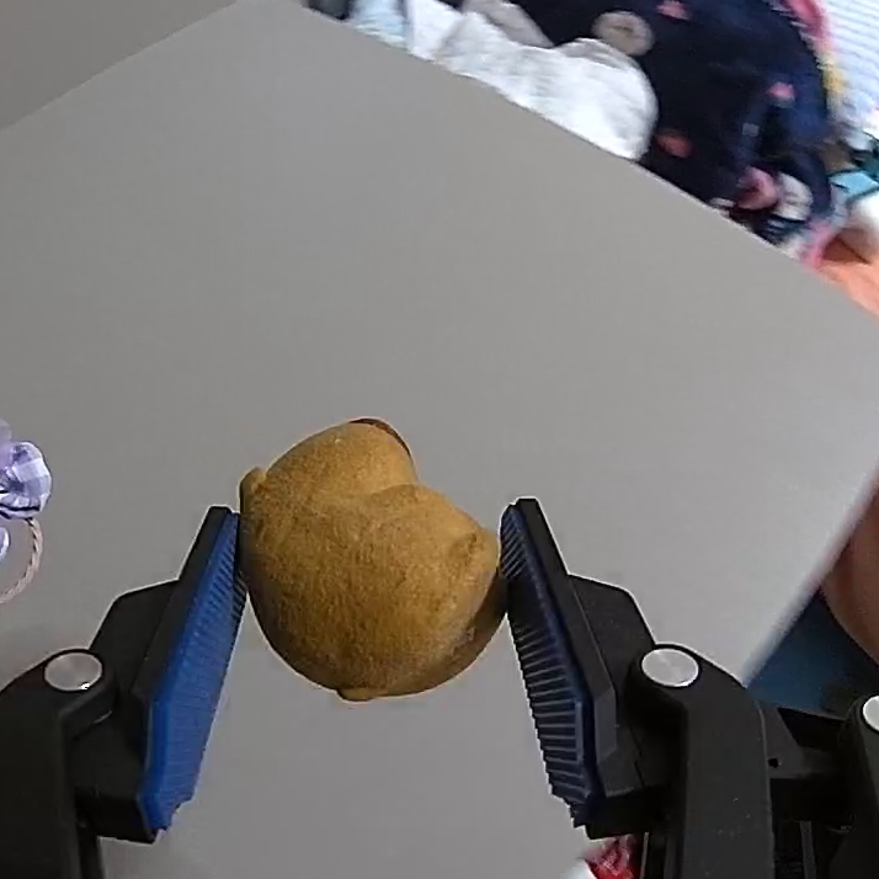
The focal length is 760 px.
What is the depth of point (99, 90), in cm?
45.1
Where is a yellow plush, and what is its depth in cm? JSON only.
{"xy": [371, 582], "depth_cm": 10.0}
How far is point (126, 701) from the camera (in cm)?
7.5
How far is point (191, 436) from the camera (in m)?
0.281
